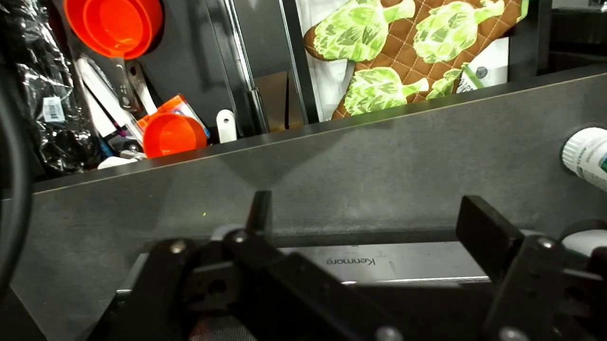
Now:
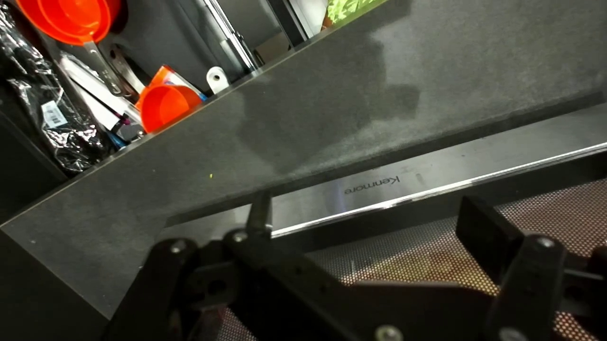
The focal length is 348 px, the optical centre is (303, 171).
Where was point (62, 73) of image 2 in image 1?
[76, 73]
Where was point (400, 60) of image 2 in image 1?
[396, 163]
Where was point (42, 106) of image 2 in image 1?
[45, 99]
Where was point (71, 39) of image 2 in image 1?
[101, 49]
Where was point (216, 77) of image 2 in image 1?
[225, 120]
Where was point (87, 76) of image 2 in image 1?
[99, 82]
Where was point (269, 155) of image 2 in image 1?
hidden
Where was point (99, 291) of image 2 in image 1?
[42, 297]
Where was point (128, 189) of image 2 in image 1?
[117, 207]
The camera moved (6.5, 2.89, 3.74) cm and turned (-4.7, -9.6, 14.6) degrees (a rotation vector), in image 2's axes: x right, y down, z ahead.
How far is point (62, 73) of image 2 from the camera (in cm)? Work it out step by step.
Same point in image 1: (76, 73)
Lens distortion: small
Without the rotation = (76, 73) rotated by (4.7, 9.6, -14.6) degrees = (129, 102)
Shift in x = 129 - 62 = 67 px
Pixels from centre = 129 - 303 = -174 px
Depth = (focal length * move right - pixels from centre * move ahead) / shift = (348 * 6.5 - (-174) * 3.74) / 67 = (2262 - (-650.76)) / 67 = 2912.76 / 67 = 43.5 cm
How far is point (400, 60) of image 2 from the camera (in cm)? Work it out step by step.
Same point in image 1: (396, 163)
Lens distortion: small
Without the rotation = (396, 163) rotated by (4.7, 9.6, -14.6) degrees = (453, 101)
Shift in x = 453 - 400 = 53 px
Pixels from centre = 453 - 303 = 150 px
Depth = (focal length * move right - pixels from centre * move ahead) / shift = (348 * 6.5 - 150 * 3.74) / 53 = (2262 - 561) / 53 = 1701 / 53 = 32.1 cm
